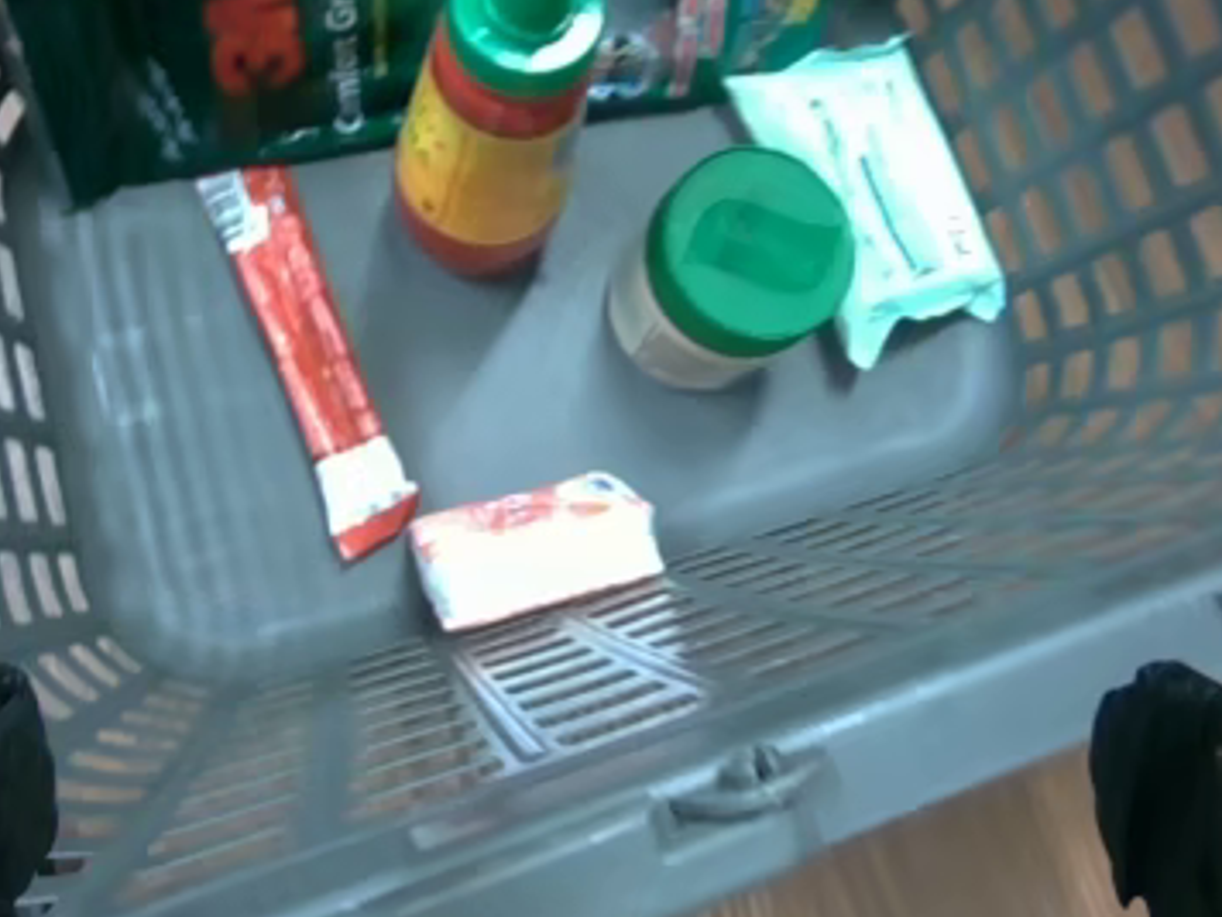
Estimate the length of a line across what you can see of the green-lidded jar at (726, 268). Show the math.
Physical size ~ 6.0 cm
Opposite edges: (662, 204), (798, 340)
Apparent size = sqrt((798 - 662)**2 + (340 - 204)**2) = 192 px
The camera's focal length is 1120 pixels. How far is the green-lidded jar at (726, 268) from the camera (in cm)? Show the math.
Distance = focal length * physical size / apparent size = 1120 * 6.0 / 192 = 35.0 cm
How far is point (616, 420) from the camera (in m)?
0.418
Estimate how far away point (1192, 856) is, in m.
0.087
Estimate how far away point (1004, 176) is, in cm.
42.9
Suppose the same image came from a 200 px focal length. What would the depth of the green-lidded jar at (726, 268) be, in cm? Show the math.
Distance = focal length * physical size / apparent size = 200 * 6.0 / 192 = 6.2 cm
